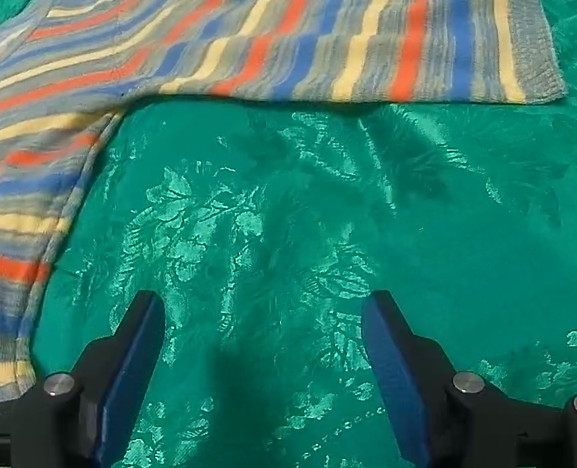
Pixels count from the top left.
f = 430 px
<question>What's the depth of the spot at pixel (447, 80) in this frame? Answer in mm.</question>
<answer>189 millimeters</answer>
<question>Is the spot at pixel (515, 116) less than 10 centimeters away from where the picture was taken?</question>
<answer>no</answer>
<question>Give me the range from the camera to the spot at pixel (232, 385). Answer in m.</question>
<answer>0.148 meters</answer>
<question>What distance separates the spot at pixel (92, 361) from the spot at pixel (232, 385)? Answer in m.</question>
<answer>0.072 meters</answer>
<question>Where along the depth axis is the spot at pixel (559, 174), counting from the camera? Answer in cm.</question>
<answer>15.1 centimeters</answer>
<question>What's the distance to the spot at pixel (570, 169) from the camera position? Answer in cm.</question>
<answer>15.1 centimeters</answer>
